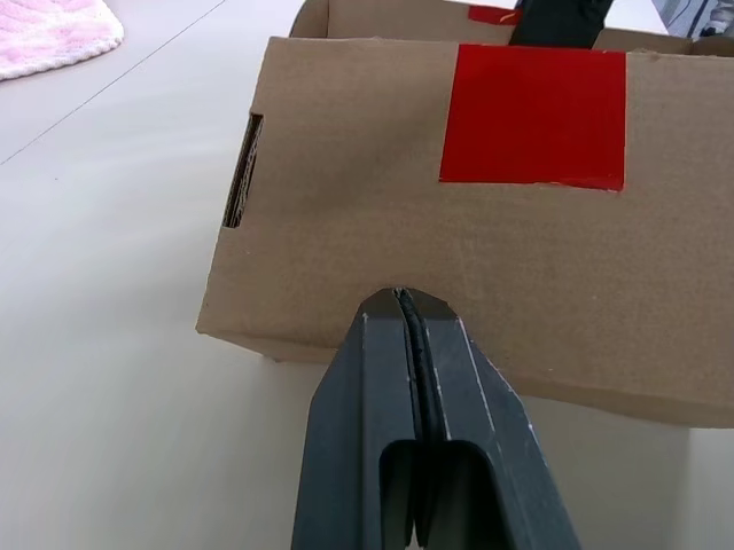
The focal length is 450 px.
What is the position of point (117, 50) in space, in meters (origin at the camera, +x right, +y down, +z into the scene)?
(-0.201, -0.182, 0.361)

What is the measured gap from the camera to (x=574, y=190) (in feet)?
0.346

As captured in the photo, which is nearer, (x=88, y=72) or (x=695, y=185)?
(x=695, y=185)

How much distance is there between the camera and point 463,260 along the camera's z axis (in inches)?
4.09

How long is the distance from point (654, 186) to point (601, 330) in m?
0.037

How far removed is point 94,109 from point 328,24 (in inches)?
7.74

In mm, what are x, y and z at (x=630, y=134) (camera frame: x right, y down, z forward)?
(63, -34, 108)

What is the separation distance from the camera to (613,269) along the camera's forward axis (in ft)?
0.326

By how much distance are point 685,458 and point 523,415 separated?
10.8 centimetres

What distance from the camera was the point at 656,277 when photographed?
0.098 meters

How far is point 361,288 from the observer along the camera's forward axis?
0.105m

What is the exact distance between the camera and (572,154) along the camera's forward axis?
0.108 metres

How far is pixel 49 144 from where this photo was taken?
0.905 ft

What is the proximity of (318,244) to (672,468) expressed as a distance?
0.400 feet

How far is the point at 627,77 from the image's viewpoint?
0.111 metres

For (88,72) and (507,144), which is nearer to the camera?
(507,144)

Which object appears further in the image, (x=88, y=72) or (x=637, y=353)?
(x=88, y=72)

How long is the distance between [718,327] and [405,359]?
0.239 feet

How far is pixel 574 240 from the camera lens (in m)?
0.102

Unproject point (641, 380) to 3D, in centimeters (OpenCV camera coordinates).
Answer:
(5.6, 2.2, 9.2)
